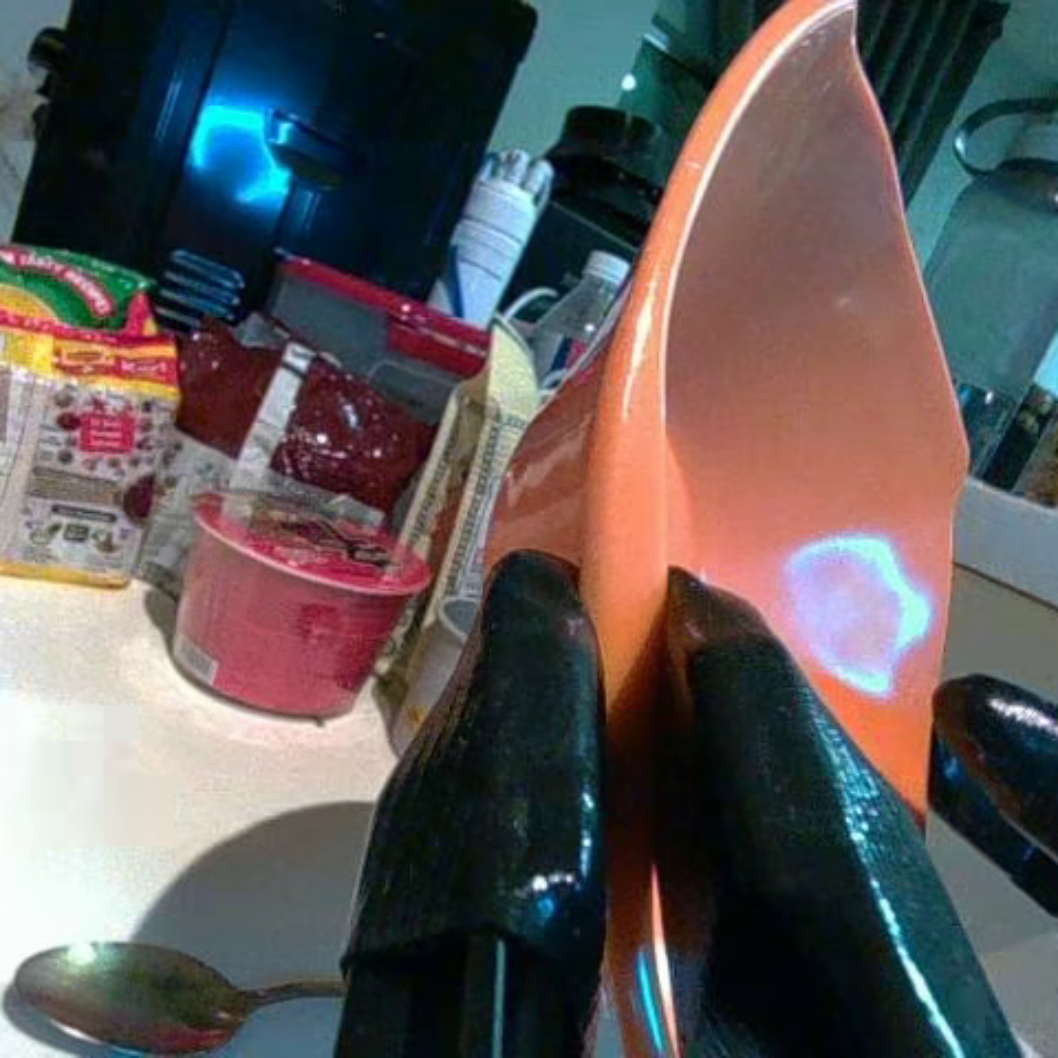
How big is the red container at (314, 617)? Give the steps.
Real span ≈ 10.4 cm
Opposite edges: (188, 573), (383, 642)
Apparent span = √((383 − 188)² + (642 − 573)²) = 207 px
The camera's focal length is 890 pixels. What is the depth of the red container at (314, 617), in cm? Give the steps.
Distance from the camera = focal length × real span / apparent span = 890 × 10.4 / 207 = 44.7 cm
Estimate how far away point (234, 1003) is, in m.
0.26
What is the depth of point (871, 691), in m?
0.23
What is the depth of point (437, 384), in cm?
62.4
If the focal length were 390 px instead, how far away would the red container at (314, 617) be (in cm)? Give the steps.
Distance from the camera = focal length × real span / apparent span = 390 × 10.4 / 207 = 19.6 cm
